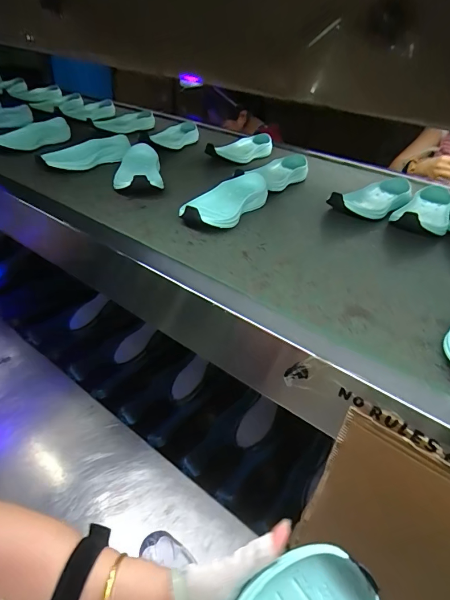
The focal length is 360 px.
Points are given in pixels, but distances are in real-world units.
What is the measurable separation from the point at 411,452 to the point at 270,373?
20.60 inches

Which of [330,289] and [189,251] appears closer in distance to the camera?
[330,289]

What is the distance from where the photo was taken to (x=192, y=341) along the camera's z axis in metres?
0.91

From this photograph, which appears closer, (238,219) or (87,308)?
(238,219)

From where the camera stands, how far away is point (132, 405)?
0.82m

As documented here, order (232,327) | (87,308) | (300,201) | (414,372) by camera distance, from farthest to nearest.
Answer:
(87,308) > (232,327) > (300,201) > (414,372)

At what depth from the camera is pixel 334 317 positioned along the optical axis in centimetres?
41.2

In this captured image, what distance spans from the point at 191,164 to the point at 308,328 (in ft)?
1.91

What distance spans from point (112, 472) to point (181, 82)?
1.30 meters

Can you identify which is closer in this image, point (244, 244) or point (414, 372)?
point (414, 372)

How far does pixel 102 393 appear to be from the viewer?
827 millimetres

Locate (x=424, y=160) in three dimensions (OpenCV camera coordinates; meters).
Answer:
(0.610, -0.426, 1.095)

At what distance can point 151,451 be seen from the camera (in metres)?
0.68

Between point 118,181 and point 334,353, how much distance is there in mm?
483

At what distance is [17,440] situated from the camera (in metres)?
0.70

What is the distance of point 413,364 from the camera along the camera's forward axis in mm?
357

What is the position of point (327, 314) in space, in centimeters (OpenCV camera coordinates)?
(12.0, 1.7, 41.7)

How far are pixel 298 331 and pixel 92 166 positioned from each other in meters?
0.60

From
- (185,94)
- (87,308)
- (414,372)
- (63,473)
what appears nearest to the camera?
(414,372)

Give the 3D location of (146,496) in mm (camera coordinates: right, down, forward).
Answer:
(-136, 340, 618)

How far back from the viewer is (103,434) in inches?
27.83

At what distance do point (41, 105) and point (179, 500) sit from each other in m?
1.32

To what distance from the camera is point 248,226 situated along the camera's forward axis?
0.59 meters
